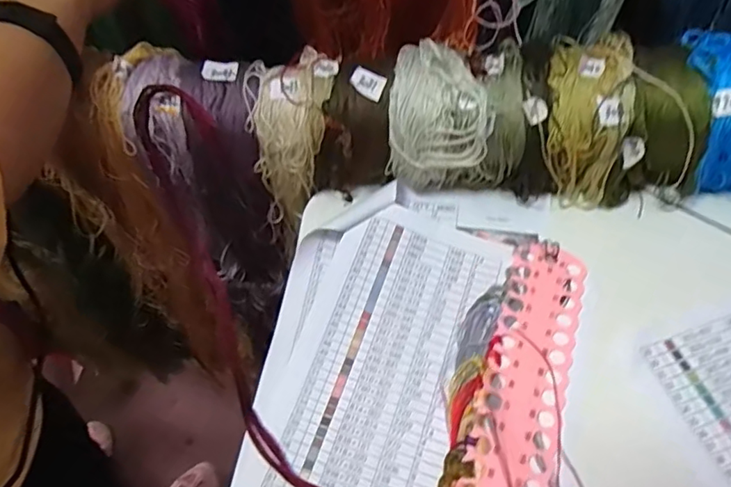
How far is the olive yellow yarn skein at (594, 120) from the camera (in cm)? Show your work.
Opposite edges: (604, 36), (595, 207)
Actual size: about 14.2 cm
Size in the image = sqrt((604 - 595)^2 + (207 - 36)^2) = 171 px
Focal length: about 540 px
Depth = focal length * actual size / size in the image = 540 * 14.2 / 171 = 44.8 cm
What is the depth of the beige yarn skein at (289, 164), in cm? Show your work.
Opposite edges: (324, 55), (285, 258)
Actual size: about 19.2 cm
Size in the image = sqrt((324 - 285)^2 + (258 - 55)^2) = 207 px
Depth = focal length * actual size / size in the image = 540 * 19.2 / 207 = 50.1 cm
